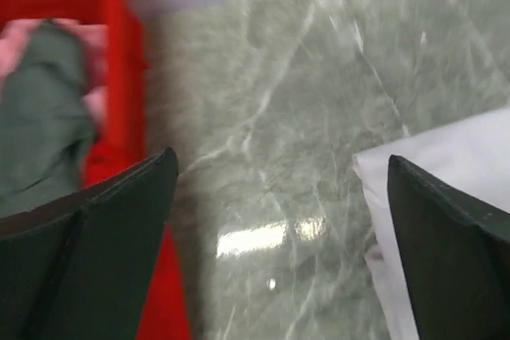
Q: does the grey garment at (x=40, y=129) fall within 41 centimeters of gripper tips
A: yes
